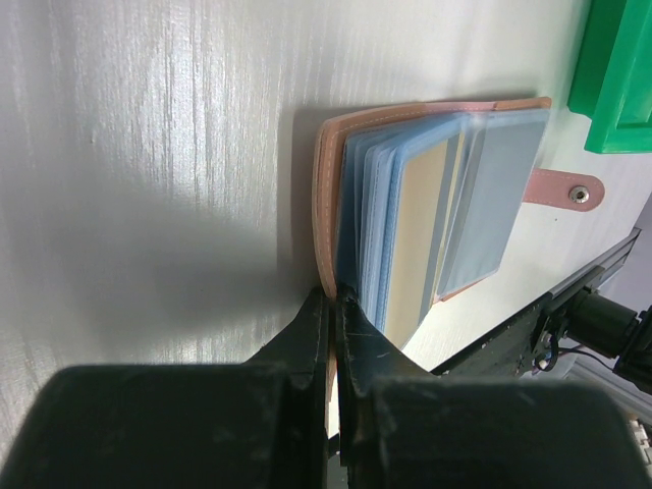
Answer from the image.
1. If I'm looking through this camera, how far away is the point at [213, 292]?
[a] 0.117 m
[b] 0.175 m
a
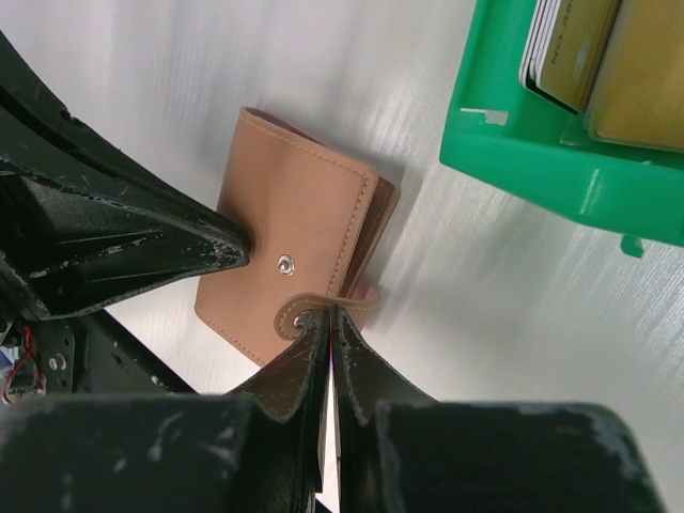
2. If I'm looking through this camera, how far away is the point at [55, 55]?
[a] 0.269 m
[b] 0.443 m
a
